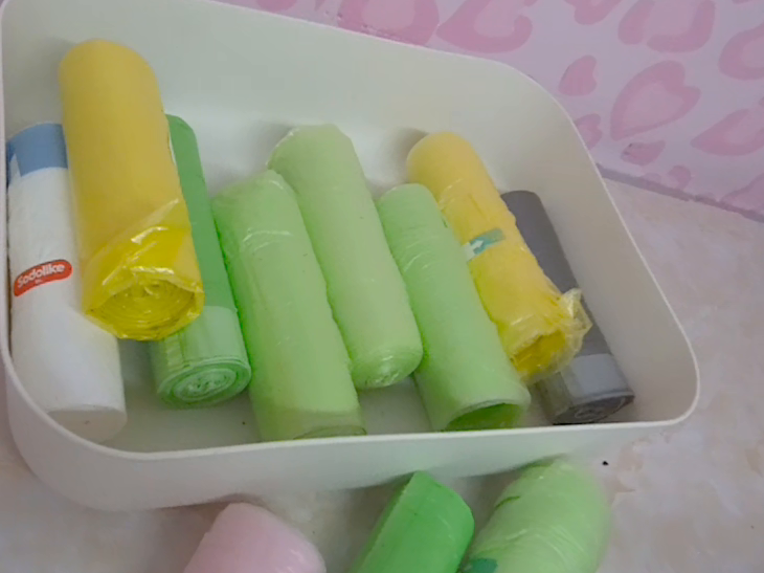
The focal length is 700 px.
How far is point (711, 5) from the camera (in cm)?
52.6
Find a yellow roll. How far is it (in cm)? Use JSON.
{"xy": [133, 230], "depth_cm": 27.4}
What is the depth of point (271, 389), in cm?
32.2
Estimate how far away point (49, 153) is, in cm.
33.3
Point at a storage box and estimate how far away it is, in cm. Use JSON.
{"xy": [259, 73], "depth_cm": 43.2}
